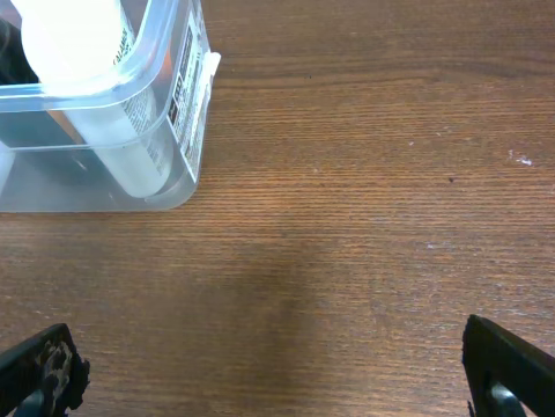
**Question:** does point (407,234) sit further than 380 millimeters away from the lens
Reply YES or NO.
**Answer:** NO.

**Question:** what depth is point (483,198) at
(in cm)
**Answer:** 19.6

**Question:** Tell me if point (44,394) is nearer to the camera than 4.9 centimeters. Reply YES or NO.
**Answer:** NO.

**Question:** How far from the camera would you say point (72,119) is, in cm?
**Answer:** 12.6

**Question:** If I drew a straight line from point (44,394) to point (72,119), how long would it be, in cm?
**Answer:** 9.0

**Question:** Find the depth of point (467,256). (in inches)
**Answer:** 7.2

